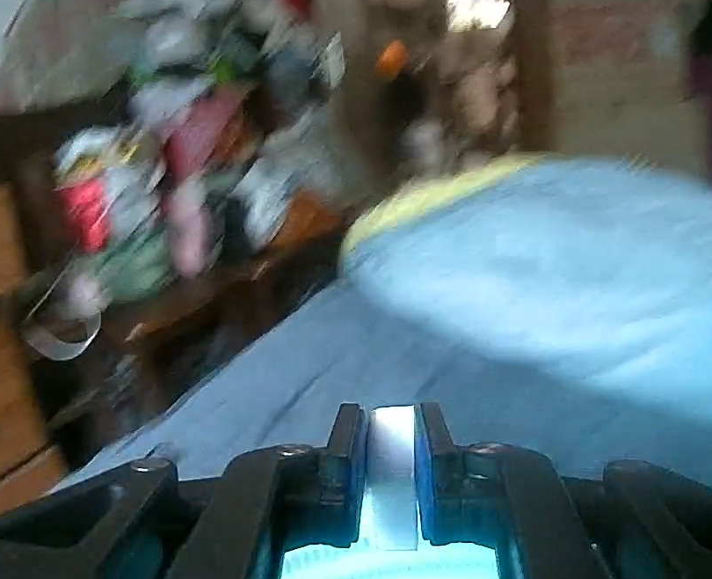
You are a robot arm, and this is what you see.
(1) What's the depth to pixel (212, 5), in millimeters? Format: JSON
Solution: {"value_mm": 1884}
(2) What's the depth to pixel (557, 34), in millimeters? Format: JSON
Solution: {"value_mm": 1646}
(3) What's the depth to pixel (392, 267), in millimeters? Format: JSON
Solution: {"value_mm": 1048}
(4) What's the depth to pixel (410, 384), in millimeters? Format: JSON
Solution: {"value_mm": 792}
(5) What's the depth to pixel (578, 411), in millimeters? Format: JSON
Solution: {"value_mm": 681}
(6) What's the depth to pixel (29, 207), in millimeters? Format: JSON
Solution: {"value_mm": 1524}
